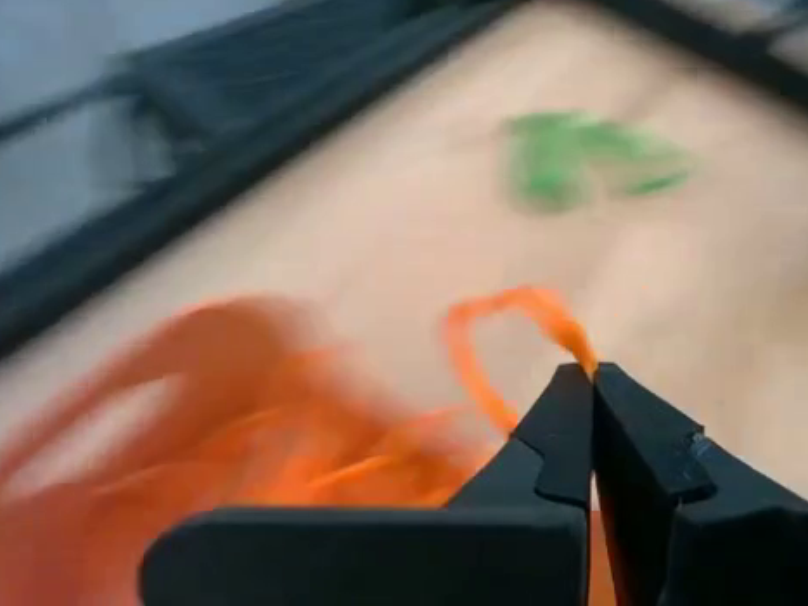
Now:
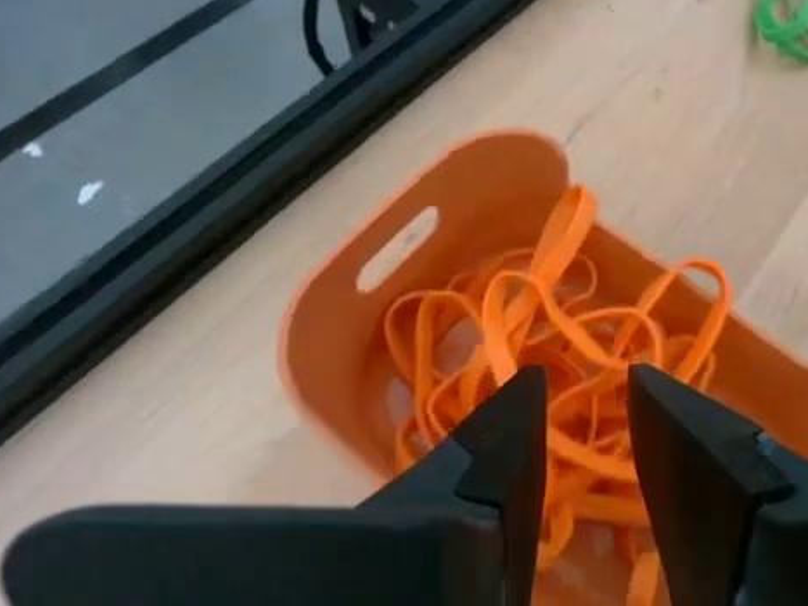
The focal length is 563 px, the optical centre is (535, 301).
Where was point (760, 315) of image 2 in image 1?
hidden
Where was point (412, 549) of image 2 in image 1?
on the gripper
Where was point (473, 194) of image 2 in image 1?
[198, 361]
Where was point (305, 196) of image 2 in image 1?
[12, 367]
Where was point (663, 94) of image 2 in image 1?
[434, 238]
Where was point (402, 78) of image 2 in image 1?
[146, 234]
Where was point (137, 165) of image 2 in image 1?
out of view
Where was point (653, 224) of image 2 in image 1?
[422, 365]
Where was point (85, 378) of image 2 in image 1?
out of view
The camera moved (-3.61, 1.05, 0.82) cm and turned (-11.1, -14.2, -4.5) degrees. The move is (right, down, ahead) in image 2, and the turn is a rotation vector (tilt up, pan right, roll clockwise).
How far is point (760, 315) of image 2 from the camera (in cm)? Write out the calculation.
Same point in image 1: hidden, so can't triangulate
Estimated depth ≈ 21.3 cm
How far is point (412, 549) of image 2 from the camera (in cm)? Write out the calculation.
Same point in image 1: it moves with the camera, so can't triangulate
Estimated depth ≈ 3.5 cm
